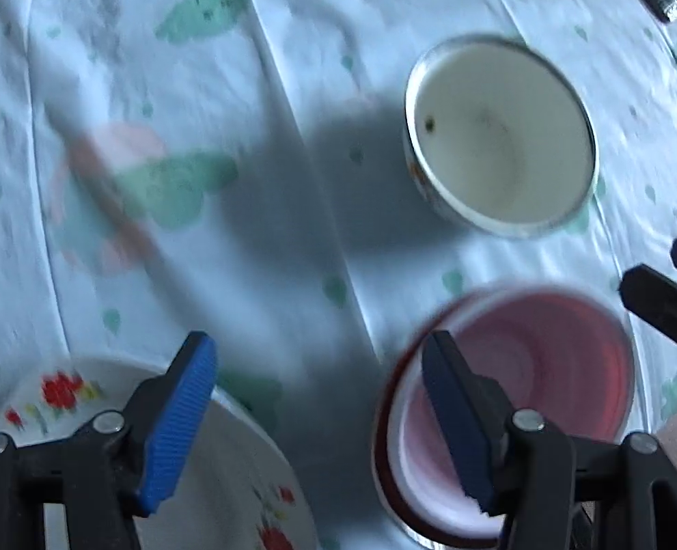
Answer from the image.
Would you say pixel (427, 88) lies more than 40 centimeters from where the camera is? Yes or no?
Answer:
No.
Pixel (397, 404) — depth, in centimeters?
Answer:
15.1 centimeters.
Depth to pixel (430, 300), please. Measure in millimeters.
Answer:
221 millimeters.
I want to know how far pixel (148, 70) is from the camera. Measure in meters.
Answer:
0.217 meters.
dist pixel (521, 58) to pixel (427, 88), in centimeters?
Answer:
5.6 centimeters.
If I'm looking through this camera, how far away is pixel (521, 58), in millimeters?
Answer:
188 millimeters.
